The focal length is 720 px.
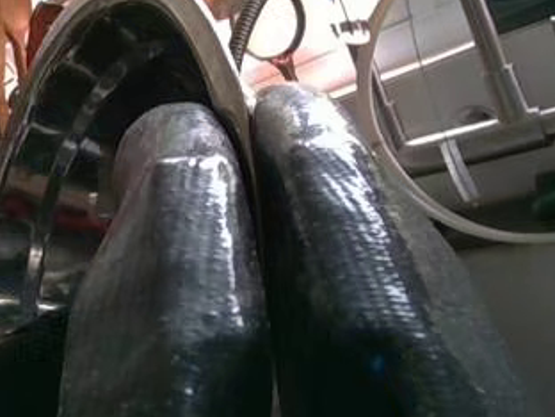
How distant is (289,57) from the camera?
2.140ft

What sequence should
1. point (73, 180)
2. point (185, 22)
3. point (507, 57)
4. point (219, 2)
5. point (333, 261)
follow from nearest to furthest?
point (333, 261)
point (185, 22)
point (73, 180)
point (507, 57)
point (219, 2)

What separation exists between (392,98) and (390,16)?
0.067 metres

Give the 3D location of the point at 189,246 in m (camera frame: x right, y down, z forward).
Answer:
(-0.008, 0.003, 0.062)

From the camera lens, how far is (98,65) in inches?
7.08

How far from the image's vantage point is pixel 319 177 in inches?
2.84

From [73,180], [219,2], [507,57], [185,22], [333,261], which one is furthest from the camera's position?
[219,2]

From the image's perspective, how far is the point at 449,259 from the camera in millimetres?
71

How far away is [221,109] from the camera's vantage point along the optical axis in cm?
10.0

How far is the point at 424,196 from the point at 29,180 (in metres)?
0.387

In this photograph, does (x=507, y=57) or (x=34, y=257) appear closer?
(x=34, y=257)

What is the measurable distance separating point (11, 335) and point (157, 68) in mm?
76

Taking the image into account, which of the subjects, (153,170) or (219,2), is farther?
(219,2)

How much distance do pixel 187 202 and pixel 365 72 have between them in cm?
51.2

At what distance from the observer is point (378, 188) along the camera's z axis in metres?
0.073

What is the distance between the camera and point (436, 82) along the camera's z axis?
576 millimetres

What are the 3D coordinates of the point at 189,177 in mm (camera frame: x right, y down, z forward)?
(-9, -3, 68)

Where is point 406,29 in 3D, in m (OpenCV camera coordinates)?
(0.100, -0.143, 0.568)

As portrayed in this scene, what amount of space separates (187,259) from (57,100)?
140mm

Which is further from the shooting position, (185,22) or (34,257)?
(34,257)

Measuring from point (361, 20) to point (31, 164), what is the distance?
15.82 inches

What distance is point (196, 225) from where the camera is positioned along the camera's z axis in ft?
0.210

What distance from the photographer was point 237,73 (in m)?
0.101
